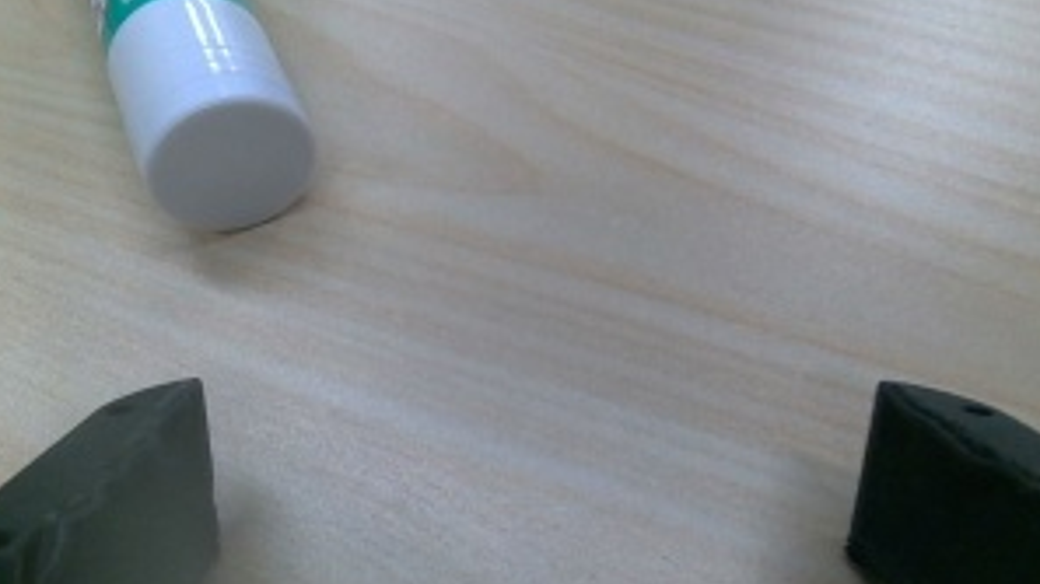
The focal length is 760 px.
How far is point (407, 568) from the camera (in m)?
0.101
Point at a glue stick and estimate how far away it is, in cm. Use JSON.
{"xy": [204, 92], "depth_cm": 10.6}
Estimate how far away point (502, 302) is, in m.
0.120
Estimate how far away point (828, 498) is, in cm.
10.5
